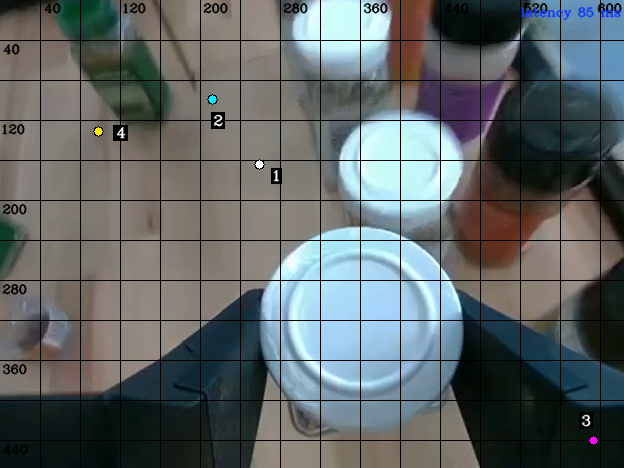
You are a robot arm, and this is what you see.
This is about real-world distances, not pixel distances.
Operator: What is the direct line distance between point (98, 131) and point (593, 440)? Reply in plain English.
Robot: I'd say 426 mm.
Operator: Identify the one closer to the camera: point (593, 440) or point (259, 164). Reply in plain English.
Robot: Point (593, 440), it seems.
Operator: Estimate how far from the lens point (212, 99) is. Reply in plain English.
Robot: Looks like 327 mm.
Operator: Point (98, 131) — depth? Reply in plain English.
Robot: Point (98, 131) sits about 389 mm away.
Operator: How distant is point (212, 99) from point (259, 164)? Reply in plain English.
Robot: Close to 77 mm.
